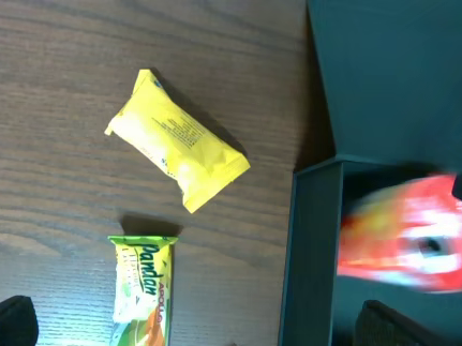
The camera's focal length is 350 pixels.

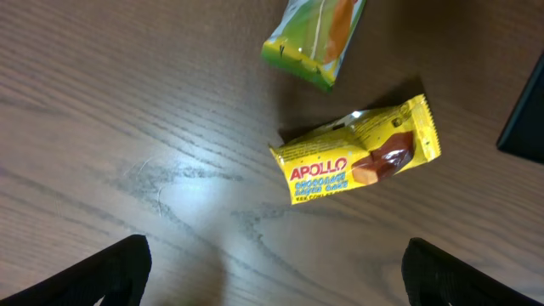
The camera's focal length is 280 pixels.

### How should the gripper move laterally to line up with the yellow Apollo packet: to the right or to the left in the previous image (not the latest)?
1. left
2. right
1

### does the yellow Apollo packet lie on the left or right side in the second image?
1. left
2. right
2

